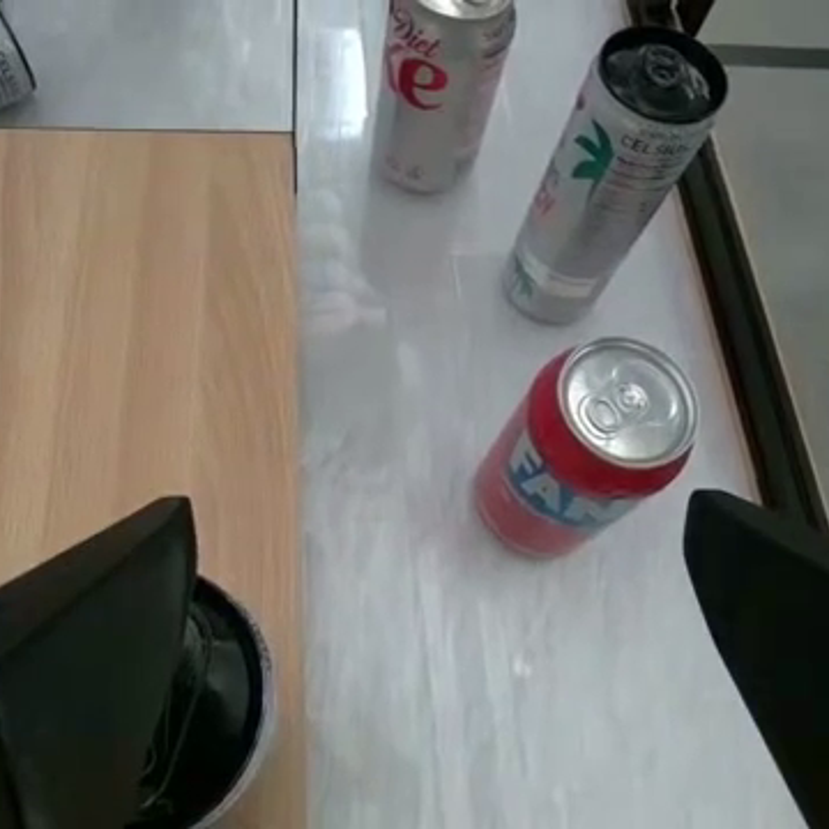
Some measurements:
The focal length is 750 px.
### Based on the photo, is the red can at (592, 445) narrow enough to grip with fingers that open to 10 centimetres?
yes

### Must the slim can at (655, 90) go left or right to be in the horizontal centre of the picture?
left

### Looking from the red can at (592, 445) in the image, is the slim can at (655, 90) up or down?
up

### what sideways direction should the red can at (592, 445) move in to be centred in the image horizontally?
left

